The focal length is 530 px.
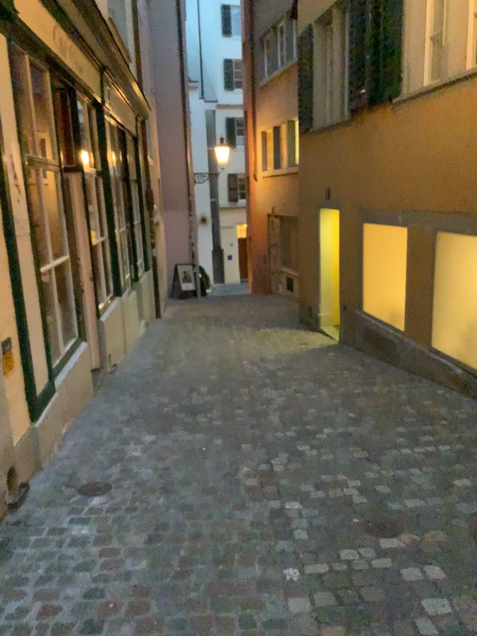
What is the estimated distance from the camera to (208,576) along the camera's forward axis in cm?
216

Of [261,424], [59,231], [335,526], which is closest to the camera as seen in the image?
[335,526]

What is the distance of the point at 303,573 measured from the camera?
85.7 inches

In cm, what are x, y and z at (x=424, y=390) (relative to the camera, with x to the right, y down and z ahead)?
(163, 69, 461)

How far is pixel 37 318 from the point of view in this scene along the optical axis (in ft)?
10.6

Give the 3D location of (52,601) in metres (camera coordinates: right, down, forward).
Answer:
(-0.70, 1.10, 2.01)

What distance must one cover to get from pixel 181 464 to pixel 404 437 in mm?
1551

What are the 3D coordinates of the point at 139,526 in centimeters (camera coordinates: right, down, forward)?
(-47, 104, 255)

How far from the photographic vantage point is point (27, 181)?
3840 millimetres

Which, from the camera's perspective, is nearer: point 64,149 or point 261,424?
point 261,424

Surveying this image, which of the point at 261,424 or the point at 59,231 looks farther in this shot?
the point at 59,231

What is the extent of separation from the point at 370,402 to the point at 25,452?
8.97ft

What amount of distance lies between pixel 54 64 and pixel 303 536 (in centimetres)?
407

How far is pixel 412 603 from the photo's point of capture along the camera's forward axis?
6.42 feet

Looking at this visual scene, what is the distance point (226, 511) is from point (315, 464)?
0.79 m

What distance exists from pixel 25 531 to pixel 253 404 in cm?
231

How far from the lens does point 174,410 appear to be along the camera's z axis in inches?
173

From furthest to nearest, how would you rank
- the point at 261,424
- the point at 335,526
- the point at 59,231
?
1. the point at 59,231
2. the point at 261,424
3. the point at 335,526

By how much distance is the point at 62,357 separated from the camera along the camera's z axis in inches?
163

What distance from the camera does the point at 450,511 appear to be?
2.63 meters

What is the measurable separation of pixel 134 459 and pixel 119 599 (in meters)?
1.36

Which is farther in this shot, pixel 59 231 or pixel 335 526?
pixel 59 231

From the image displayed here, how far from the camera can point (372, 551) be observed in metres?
2.32
